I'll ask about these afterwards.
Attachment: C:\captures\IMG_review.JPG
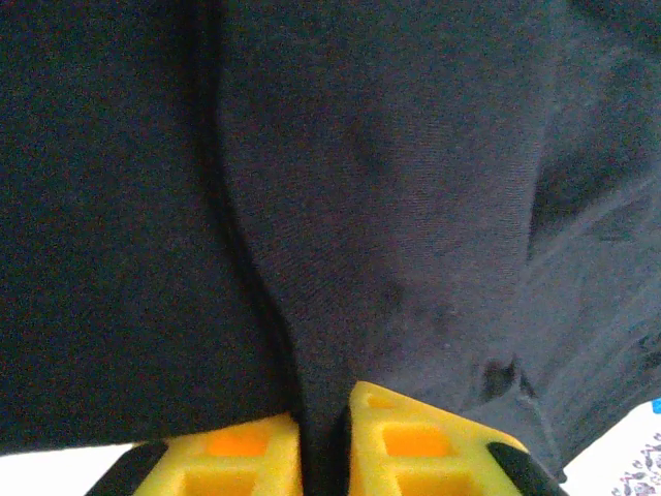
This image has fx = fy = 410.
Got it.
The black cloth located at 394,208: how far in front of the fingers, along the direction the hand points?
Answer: 12 millimeters.
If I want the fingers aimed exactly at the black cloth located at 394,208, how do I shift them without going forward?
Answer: Right: 14 millimeters and up: 42 millimeters.
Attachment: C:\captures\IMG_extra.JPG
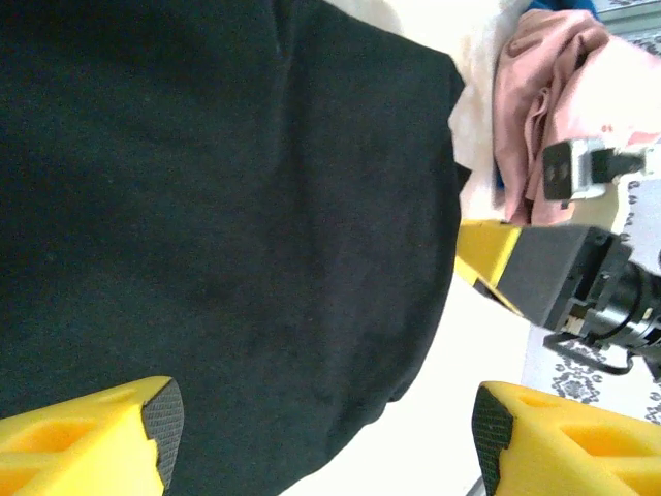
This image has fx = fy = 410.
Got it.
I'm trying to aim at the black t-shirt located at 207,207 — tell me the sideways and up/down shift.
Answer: Left: 50 millimeters and up: 14 millimeters.
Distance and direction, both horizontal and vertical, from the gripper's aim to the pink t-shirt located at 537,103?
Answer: Right: 207 millimeters and up: 28 millimeters.
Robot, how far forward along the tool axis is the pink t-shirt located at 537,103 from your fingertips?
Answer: 353 millimeters.
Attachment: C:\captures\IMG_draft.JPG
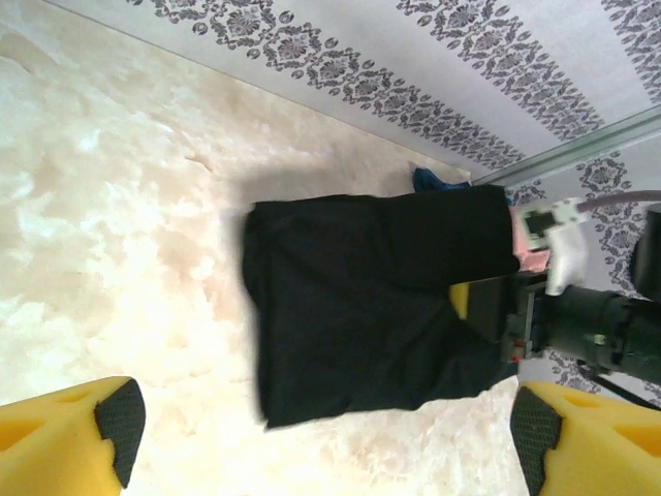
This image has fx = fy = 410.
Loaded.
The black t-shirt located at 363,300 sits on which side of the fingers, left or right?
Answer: Right.
